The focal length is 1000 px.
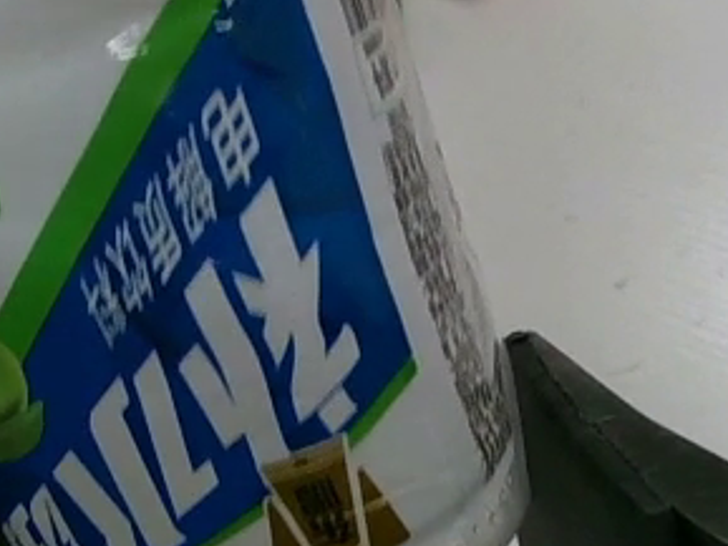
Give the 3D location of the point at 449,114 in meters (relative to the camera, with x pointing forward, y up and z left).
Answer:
(0.434, 0.069, -0.037)

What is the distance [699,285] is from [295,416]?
0.324m

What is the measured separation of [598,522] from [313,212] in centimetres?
4.0

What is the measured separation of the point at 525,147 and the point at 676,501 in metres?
0.346

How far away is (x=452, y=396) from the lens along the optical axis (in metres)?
0.100

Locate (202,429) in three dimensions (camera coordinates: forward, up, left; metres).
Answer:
(0.094, -0.015, 0.015)

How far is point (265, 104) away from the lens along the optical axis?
83 mm

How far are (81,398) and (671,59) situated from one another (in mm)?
372

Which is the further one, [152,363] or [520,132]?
[520,132]

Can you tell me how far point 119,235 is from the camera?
8.7 centimetres

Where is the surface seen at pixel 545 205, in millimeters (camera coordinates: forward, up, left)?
(413, 28, -74)

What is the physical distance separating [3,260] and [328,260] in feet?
0.095

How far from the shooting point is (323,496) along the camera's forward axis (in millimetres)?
98

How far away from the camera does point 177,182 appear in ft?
0.278

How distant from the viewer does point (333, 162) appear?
0.087 metres

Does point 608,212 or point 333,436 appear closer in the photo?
point 333,436

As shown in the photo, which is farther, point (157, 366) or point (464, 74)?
point (464, 74)

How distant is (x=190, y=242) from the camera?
0.087m

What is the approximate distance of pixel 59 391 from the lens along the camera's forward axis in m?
0.093

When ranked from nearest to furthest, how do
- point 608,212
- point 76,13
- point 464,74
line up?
point 76,13 → point 608,212 → point 464,74

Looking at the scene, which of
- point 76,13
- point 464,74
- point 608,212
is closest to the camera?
point 76,13

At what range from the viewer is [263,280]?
89mm

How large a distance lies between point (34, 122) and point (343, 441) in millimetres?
41
